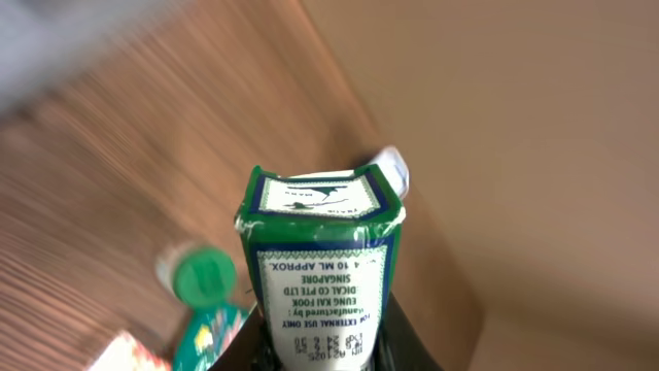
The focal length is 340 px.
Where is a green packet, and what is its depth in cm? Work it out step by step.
Pixel: (319, 221)
Edges: (249, 269), (393, 267)
Size in pixels = √((393 - 249)² + (269 - 267)²) = 144 px
Real size ≈ 2.8 cm
Depth = focal length × real size / size in pixels = 340 × 2.8 / 144 = 6.6 cm
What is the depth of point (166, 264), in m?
0.416
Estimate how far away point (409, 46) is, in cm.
49.9
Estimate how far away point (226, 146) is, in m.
0.469
